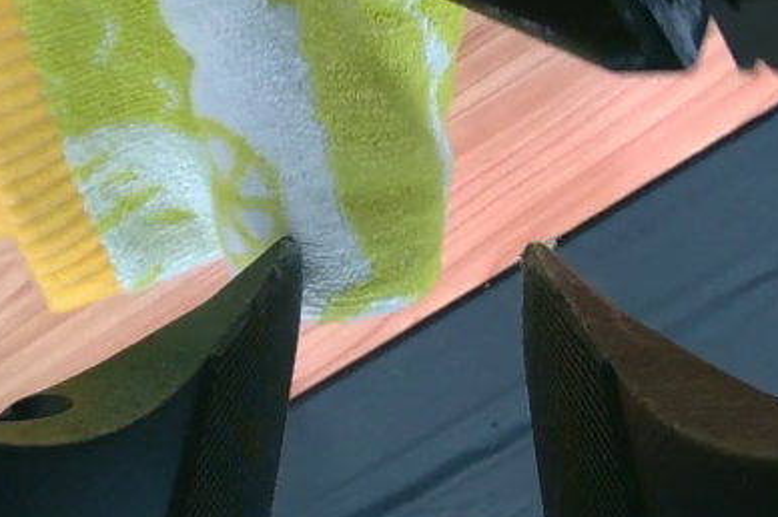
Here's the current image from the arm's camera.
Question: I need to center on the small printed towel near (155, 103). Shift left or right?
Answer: Left

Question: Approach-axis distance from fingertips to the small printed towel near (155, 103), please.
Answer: Approx. 2.5cm

